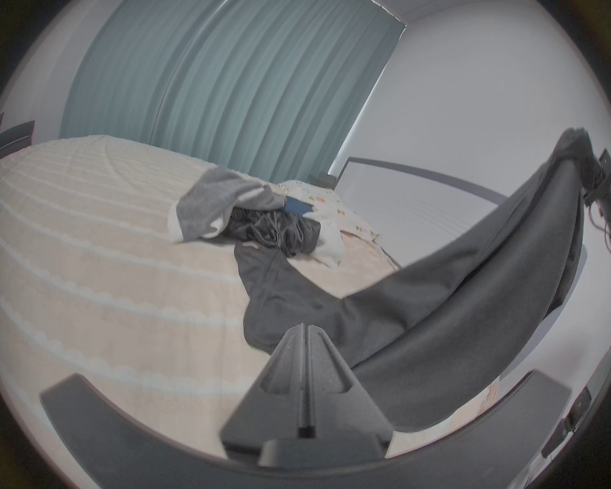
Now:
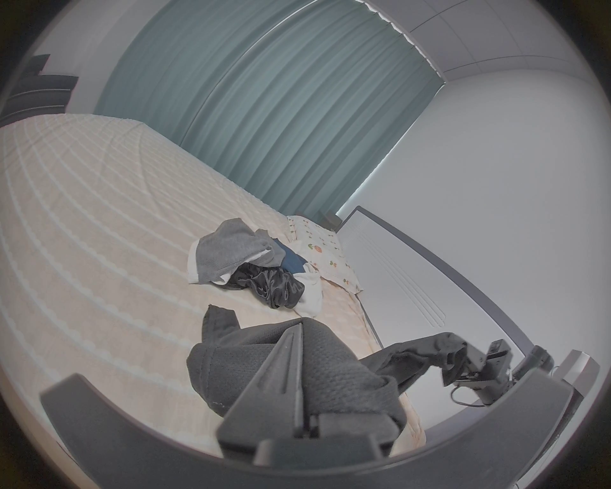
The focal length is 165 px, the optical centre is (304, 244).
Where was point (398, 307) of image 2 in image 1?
[425, 238]
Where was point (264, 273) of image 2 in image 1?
[267, 216]
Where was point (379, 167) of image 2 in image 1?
[361, 115]
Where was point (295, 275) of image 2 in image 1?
[305, 215]
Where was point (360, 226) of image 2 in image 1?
[358, 175]
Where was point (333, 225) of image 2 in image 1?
[328, 184]
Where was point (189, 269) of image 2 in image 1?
[170, 228]
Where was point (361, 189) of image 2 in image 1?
[348, 141]
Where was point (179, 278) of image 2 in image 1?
[159, 240]
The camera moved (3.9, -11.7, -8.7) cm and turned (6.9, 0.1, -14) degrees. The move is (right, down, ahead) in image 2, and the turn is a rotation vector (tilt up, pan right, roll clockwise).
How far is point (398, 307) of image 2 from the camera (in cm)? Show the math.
In image 1: (425, 238)
Lens distortion: too large to triangulate
Depth: about 63.8 cm
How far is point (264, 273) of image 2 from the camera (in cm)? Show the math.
In image 1: (267, 216)
Lens distortion: small
With the camera's turn undone = (267, 216) rotated by (-6.9, -0.1, 14) degrees = (273, 228)
Disparity in y = 228 - 273 = -45 px
Pixels from centre = 228 - 244 = -16 px
Depth = (focal length * move down - pixels from centre * move ahead) / disparity = (165 * (-11.7) - (-16) * (-8.7)) / (-45) = (-1930.5 - 139.2) / (-45) = -2069.7 / (-45) = 46.0 cm
